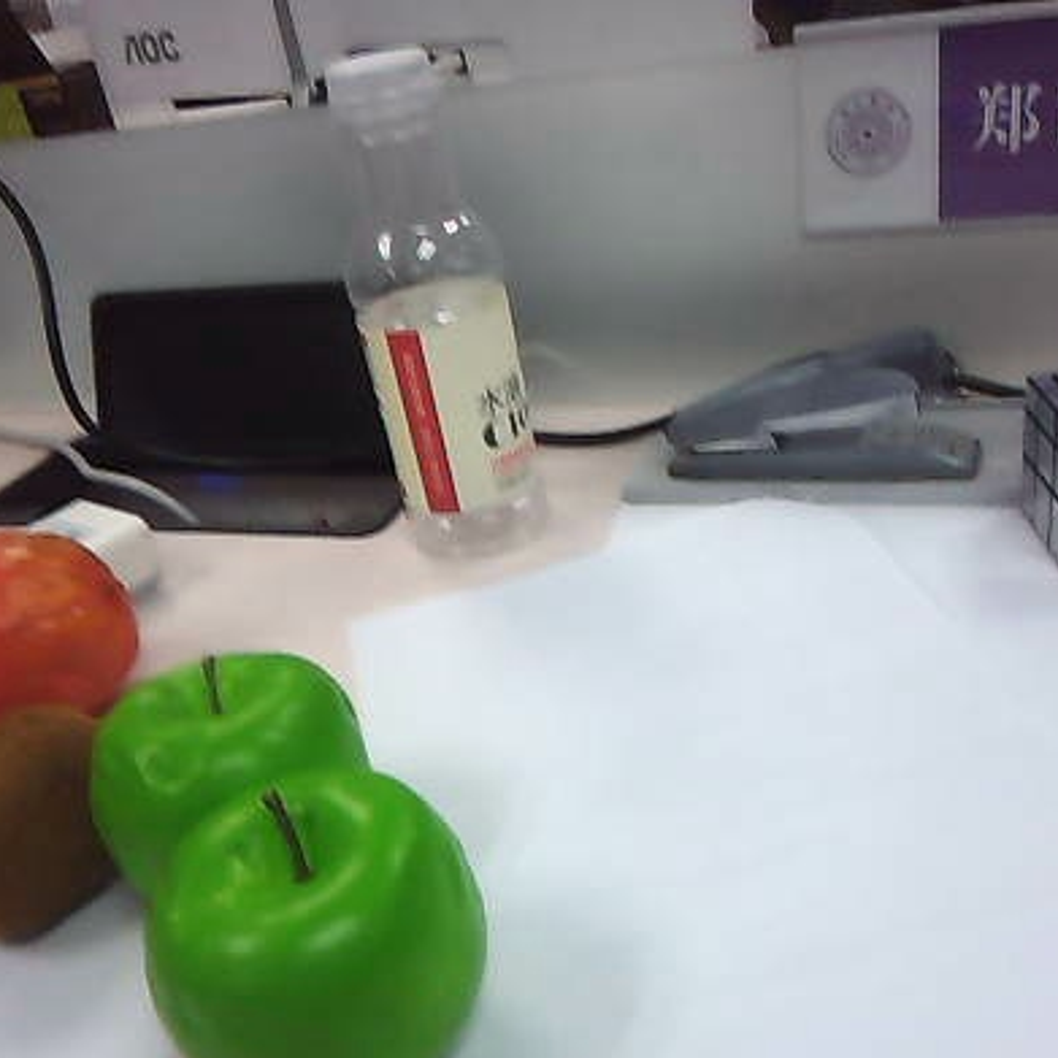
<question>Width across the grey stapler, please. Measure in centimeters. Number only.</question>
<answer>5.3</answer>
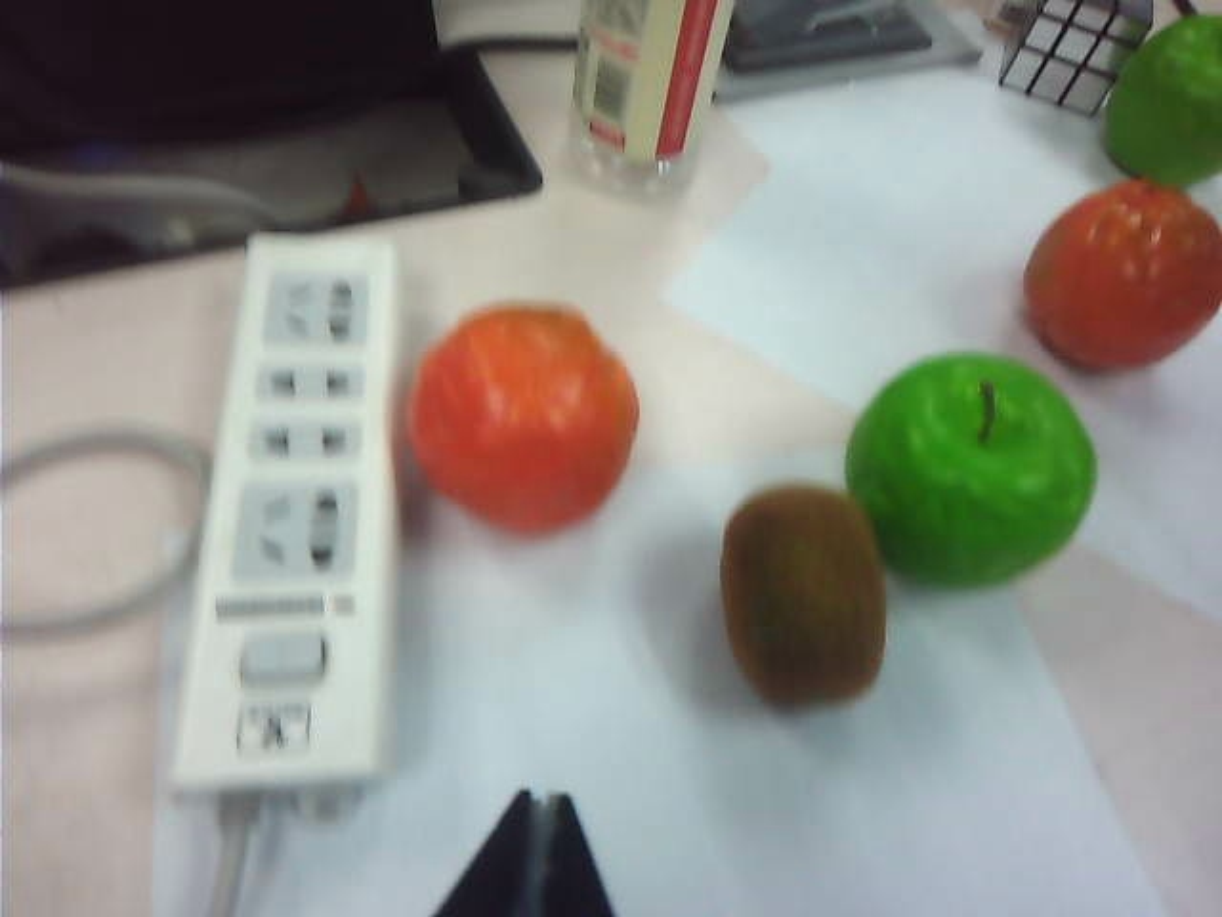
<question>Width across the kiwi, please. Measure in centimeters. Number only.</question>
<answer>4.8</answer>
